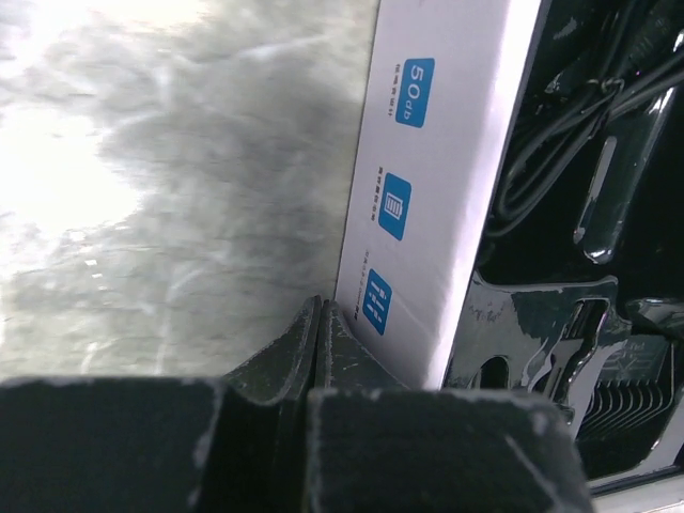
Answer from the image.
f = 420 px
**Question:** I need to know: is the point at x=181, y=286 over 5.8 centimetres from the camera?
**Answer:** yes

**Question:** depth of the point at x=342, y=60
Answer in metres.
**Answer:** around 0.126 metres

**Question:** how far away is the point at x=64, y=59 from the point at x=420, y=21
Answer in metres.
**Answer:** around 0.090 metres

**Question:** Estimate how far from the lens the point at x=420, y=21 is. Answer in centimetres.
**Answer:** around 10.2 centimetres

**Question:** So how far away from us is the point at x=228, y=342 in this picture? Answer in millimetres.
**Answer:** around 151 millimetres

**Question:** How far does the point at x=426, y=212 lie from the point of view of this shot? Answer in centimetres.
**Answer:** around 10.1 centimetres

